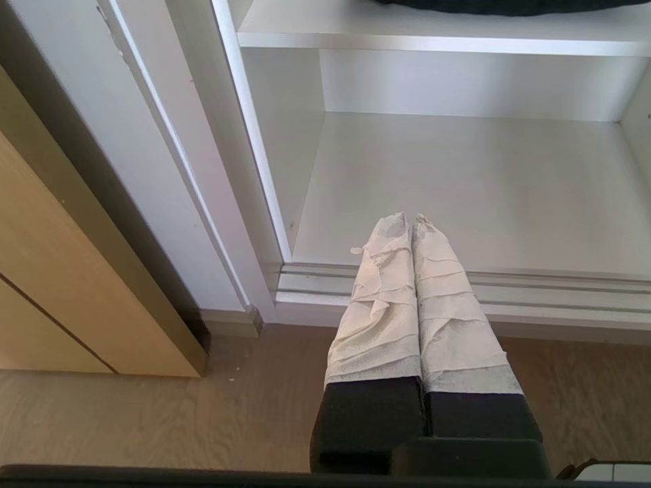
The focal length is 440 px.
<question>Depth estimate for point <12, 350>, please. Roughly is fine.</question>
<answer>Around 34 inches.</answer>
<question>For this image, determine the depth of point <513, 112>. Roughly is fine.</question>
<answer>Around 46 inches.</answer>
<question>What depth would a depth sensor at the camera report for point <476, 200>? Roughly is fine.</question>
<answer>Around 39 inches.</answer>
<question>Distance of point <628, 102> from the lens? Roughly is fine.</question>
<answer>Around 43 inches.</answer>
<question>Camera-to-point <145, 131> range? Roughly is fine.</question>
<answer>Around 20 inches.</answer>
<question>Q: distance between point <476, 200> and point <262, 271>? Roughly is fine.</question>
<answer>Around 21 inches.</answer>
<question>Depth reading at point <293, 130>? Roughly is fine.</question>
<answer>Around 35 inches.</answer>
